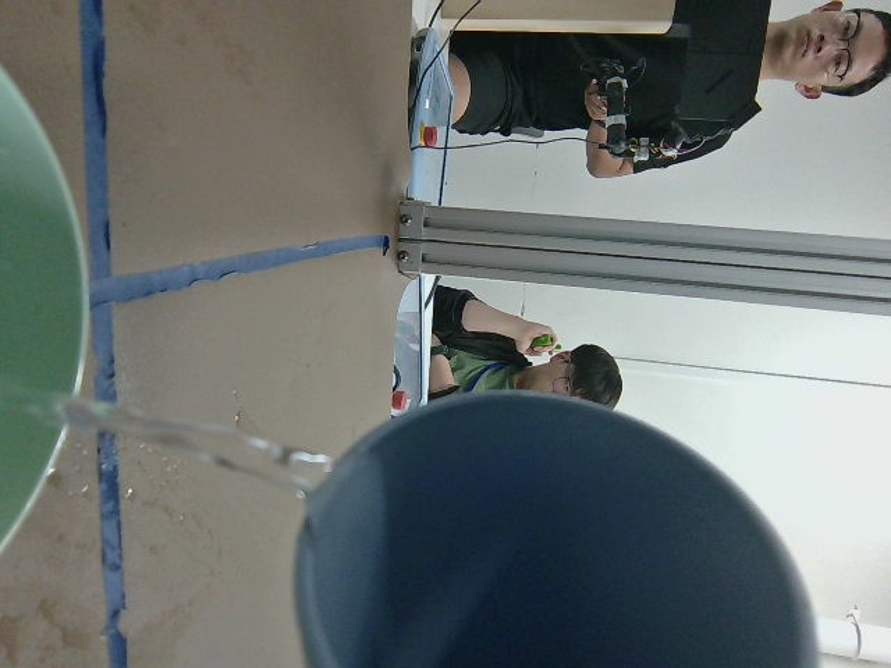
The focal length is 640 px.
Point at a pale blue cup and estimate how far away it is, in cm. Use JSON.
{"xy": [556, 543], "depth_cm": 16.4}
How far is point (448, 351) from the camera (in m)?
1.657
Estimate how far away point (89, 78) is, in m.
0.203
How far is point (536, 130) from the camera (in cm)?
165.8
